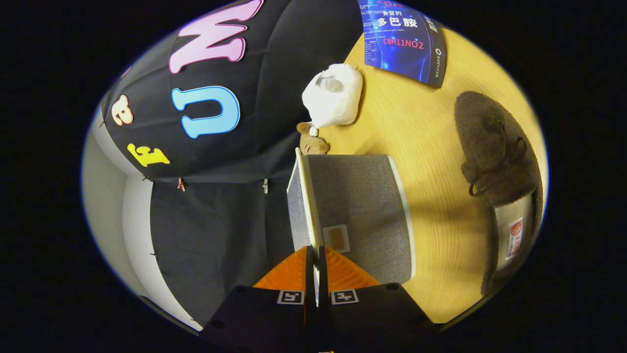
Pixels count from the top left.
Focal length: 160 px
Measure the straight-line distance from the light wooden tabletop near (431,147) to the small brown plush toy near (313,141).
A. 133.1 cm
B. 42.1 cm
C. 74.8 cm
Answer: B
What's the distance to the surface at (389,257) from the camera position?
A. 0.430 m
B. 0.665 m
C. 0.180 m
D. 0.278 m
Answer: C
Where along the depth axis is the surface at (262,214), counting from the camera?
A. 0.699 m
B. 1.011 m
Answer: B
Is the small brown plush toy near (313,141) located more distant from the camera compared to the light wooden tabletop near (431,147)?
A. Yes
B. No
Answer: A
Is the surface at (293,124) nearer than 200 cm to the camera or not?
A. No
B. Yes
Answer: B
